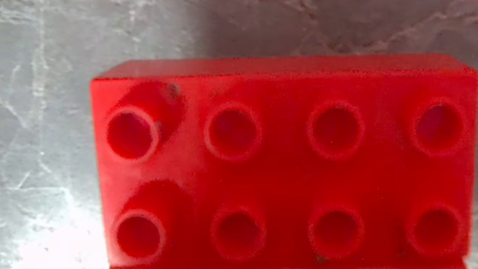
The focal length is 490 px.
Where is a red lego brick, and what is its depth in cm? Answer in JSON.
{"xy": [269, 162], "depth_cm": 8.0}
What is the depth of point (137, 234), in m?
0.083
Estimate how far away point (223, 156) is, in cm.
7.7
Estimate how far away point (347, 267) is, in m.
0.082
